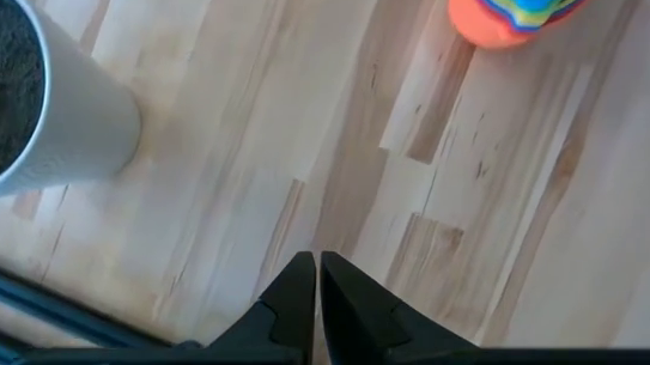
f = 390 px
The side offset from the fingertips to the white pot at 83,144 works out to 14 centimetres to the left.
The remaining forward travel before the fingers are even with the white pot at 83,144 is 15 centimetres.
